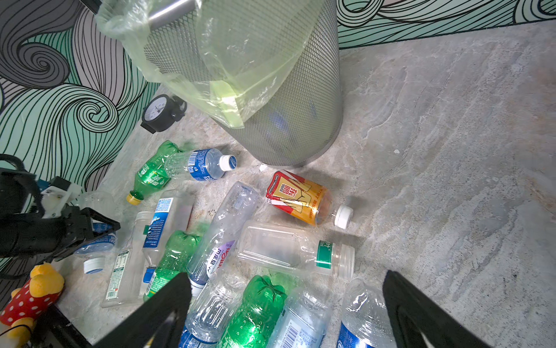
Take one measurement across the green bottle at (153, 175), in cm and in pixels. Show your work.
Physical size ≈ 16.3 cm
Edge pixels: (130, 203), (177, 147)
Size in pixels = sqrt((177 - 130)^2 + (203 - 147)^2) = 73 px
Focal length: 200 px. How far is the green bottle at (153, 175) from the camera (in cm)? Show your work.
Distance from the camera = focal length * physical size / size in pixels = 200 * 16.3 / 73 = 44.7 cm
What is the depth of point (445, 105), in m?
0.327
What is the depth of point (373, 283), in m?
0.265
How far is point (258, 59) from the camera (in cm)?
17.7
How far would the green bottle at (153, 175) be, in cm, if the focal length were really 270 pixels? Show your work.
Distance from the camera = focal length * physical size / size in pixels = 270 * 16.3 / 73 = 60.3 cm
